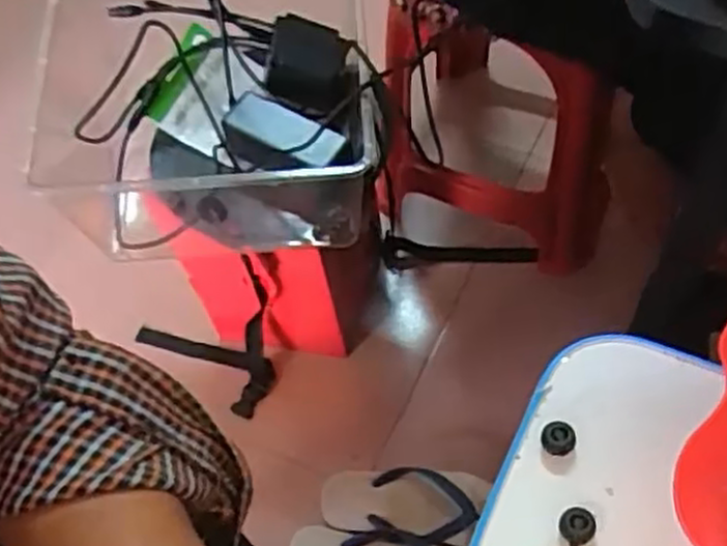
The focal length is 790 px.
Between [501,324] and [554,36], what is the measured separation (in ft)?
1.35

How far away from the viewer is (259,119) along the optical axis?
0.84 metres

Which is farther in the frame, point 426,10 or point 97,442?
point 426,10

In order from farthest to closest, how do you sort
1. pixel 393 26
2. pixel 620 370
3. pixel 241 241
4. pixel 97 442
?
1. pixel 393 26
2. pixel 241 241
3. pixel 620 370
4. pixel 97 442

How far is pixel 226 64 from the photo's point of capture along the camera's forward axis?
0.88 m

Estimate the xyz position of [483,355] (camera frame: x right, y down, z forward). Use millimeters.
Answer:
(169, 118, 1102)

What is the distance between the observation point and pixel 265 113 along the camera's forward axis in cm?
84.0

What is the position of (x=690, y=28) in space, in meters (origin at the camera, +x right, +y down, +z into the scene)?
(0.146, -0.108, 0.361)

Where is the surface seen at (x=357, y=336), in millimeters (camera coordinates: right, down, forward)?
(-7, 95, 1162)

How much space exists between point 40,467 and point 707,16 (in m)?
0.34

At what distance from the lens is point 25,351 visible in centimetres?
33.9

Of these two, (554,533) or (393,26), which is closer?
(554,533)

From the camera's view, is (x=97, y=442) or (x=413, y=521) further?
(x=413, y=521)

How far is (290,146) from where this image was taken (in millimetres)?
794

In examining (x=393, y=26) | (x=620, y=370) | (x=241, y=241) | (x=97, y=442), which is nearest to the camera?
(x=97, y=442)

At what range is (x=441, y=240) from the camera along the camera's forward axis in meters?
1.19

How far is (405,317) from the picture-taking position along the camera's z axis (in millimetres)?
1143

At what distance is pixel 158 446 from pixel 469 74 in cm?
111.9

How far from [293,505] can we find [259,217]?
37.5cm

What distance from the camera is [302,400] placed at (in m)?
1.11

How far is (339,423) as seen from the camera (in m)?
1.09

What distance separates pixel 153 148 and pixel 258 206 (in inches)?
5.63

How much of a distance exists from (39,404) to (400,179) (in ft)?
2.76
